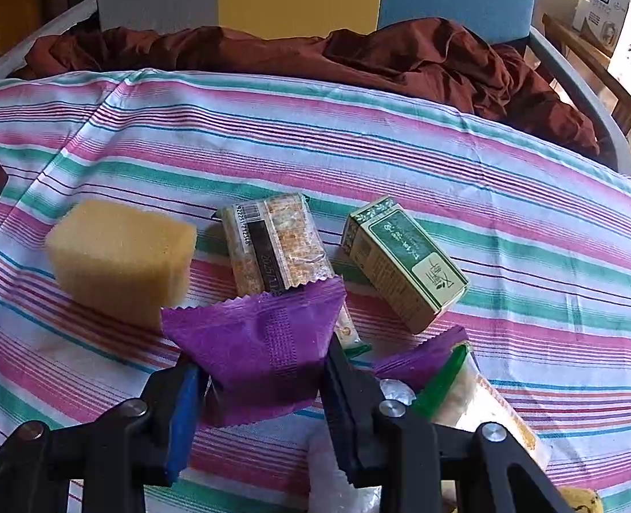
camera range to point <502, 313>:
19.8 centimetres
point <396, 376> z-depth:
14.9 centimetres
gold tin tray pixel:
gold tin tray not visible
